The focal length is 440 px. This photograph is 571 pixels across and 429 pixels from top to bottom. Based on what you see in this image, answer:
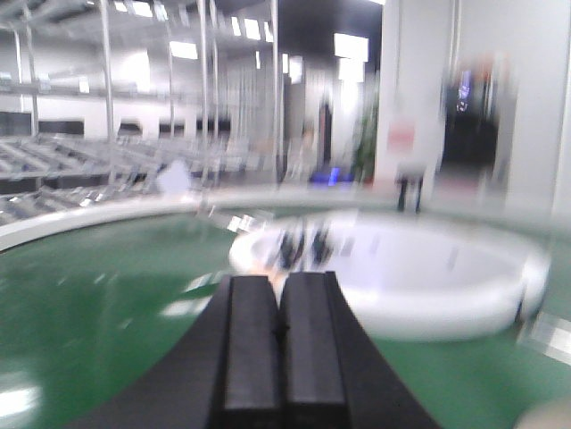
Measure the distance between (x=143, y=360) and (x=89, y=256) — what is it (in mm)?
459

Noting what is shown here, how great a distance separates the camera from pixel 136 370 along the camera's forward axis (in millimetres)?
460

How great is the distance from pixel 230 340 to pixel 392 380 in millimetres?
34

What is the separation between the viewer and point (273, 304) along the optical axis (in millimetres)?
108

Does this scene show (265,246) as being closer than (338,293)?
No

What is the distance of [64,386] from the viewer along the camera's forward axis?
0.43 metres

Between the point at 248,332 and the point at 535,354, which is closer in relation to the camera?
the point at 248,332

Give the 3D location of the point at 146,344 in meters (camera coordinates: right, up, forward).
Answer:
(-0.150, -0.174, 0.516)

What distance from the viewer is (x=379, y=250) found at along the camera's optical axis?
1109mm

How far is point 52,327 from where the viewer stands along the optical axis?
1.807 ft

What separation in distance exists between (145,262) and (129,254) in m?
0.08

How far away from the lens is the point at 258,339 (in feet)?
0.32

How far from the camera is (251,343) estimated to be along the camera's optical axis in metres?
0.10

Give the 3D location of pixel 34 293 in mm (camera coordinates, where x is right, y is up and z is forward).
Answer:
(-360, -146, 662)

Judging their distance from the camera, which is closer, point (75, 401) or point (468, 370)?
point (75, 401)

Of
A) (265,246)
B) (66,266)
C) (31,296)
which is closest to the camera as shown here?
(31,296)

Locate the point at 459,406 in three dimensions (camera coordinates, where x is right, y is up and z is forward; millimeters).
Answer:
(179, -203, 427)

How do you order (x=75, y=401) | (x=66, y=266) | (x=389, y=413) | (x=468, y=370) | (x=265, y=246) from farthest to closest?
(x=265, y=246) → (x=66, y=266) → (x=468, y=370) → (x=75, y=401) → (x=389, y=413)

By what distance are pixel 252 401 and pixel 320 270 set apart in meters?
0.93

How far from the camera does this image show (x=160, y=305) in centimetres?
62.7

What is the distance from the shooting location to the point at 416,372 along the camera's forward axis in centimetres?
48.9

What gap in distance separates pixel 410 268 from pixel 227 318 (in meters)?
1.05

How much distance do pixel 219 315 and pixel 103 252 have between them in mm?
871
